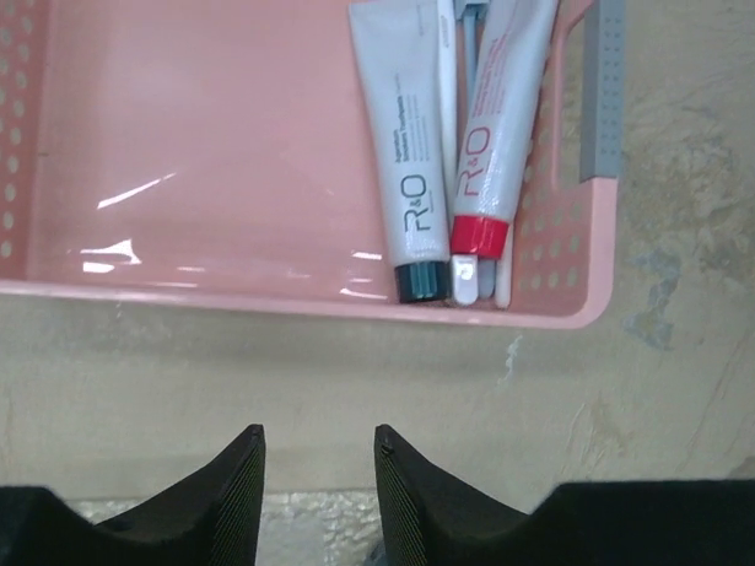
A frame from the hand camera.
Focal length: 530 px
gap fingertips the pink basket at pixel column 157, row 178 (cm): 20.4
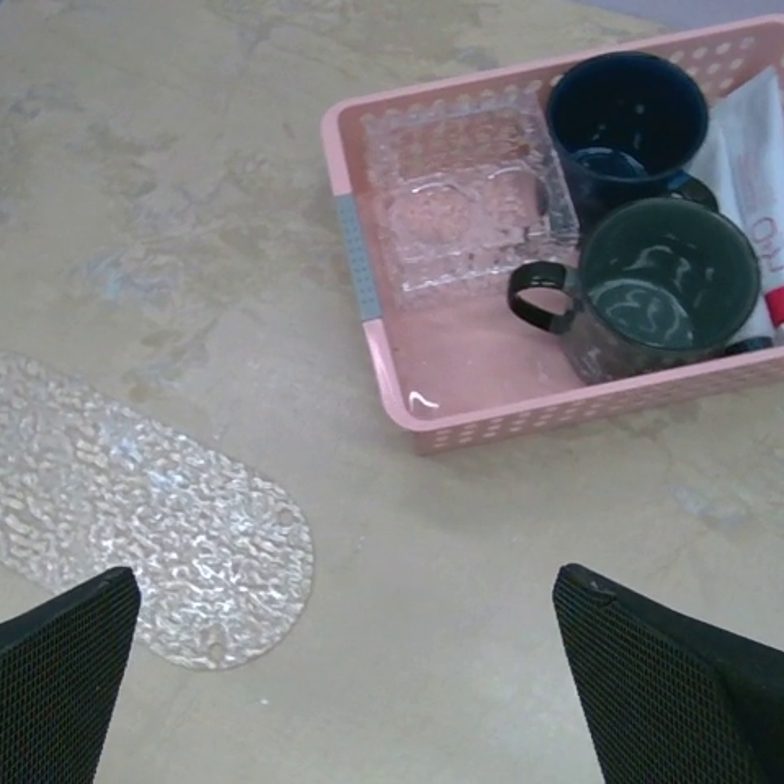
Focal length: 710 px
gap fingertips the tray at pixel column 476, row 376 (cm): 31.0
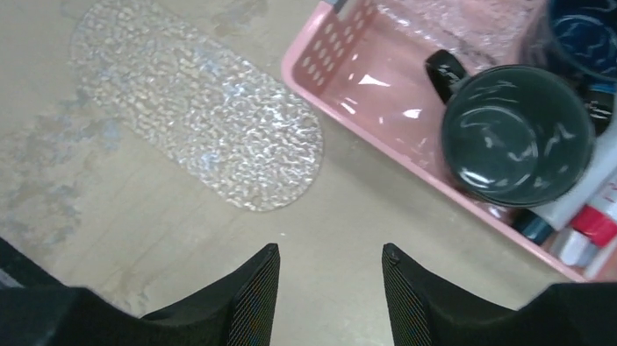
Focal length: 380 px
gap fingertips the tray at pixel column 367, row 39 (cm): 24.4
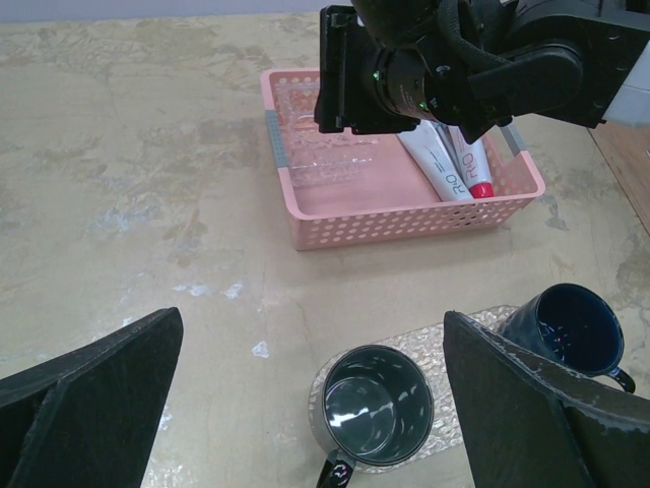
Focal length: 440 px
gap fingertips the dark mug at pixel column 565, row 325 (cm): 41.5
